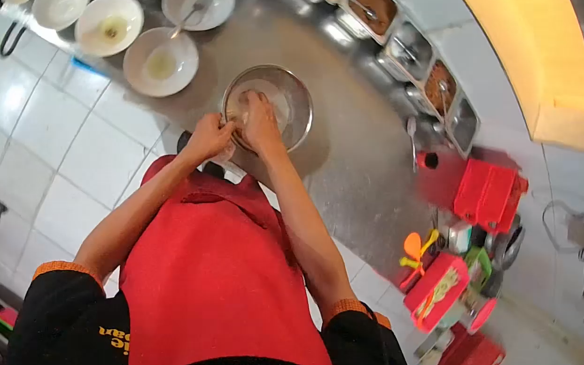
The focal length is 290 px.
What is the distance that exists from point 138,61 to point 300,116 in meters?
0.40

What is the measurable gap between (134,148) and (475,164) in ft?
5.02

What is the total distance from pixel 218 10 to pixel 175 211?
469 millimetres

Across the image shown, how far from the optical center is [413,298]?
102.6 cm

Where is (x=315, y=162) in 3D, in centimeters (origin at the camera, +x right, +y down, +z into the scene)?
(6.3, -5.2, 77.8)

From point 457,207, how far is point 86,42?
128.0cm

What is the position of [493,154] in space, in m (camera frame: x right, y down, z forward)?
(0.740, -0.105, 0.858)

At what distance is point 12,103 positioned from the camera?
3.282 ft

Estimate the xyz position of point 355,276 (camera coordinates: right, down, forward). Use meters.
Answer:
(0.517, 0.706, 2.127)

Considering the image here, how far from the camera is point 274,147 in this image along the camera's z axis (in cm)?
53.4

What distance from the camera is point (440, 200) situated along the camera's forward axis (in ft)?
3.33

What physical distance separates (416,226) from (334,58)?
24.66 inches

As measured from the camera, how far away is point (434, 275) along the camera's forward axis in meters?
1.05

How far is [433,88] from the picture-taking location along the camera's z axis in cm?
77.2

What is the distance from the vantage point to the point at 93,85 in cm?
116.7

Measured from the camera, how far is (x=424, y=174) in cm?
92.7

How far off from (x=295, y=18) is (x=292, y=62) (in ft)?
0.45

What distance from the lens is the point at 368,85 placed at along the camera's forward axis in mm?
807
